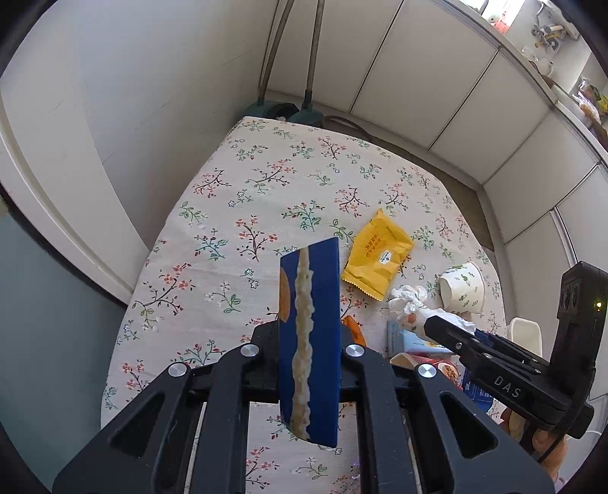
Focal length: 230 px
Are the camera and the point at (406, 89) separated by more than 200 centimetres?
no

how far apart the point at (236, 58) and the point at (323, 269)
~69.8 centimetres

Looking at this photo, is the point at (406, 144) farther from the camera than the point at (223, 78)?
yes

Could you work out the distance between the point at (357, 148) and the point at (223, 78)?
~41.7 centimetres

